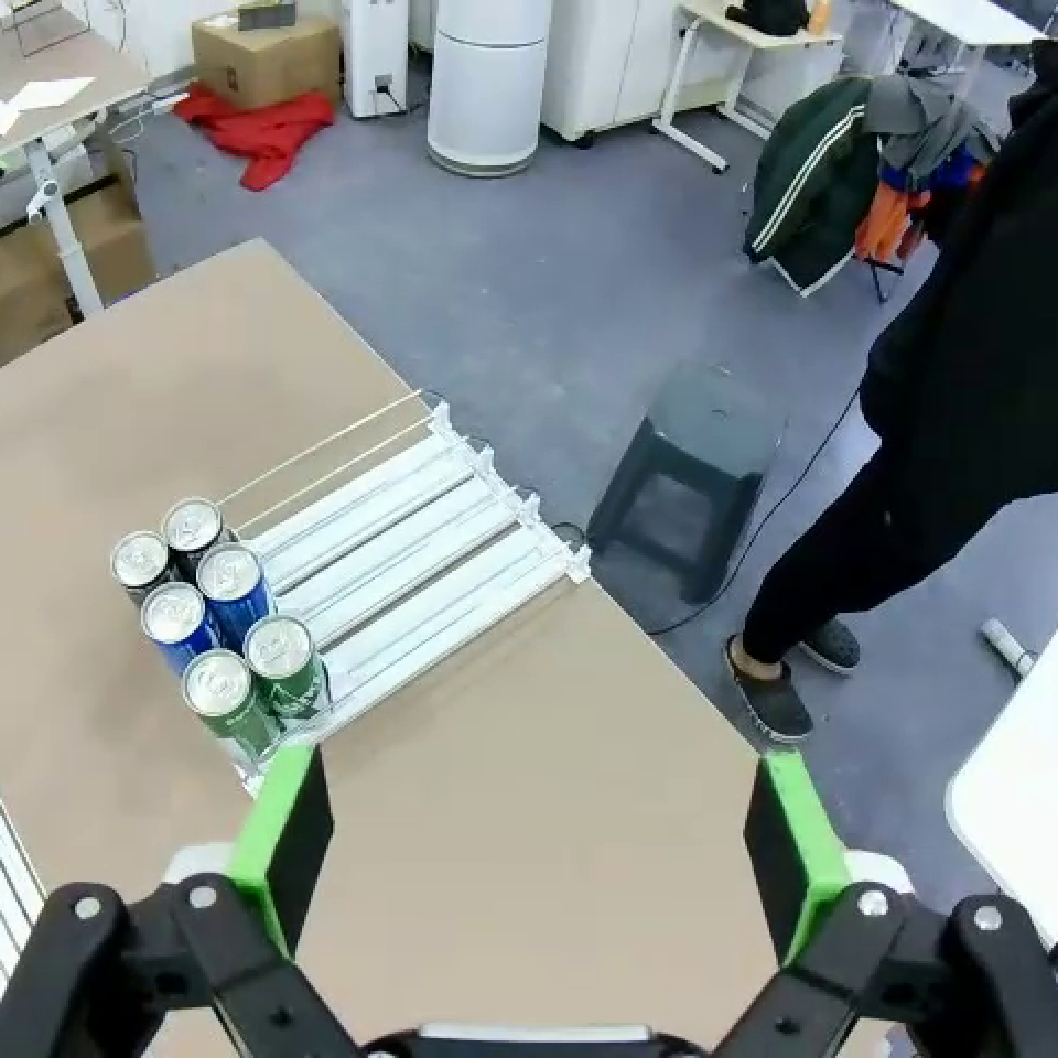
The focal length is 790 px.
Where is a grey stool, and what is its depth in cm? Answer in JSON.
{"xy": [706, 435], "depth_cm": 149.9}
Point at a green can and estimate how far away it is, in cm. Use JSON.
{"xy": [278, 649], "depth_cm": 56.0}
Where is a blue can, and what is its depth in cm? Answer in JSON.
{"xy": [177, 618], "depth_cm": 56.2}
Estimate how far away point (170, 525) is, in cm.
62.3
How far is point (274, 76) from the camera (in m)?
2.485
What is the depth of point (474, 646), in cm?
72.6
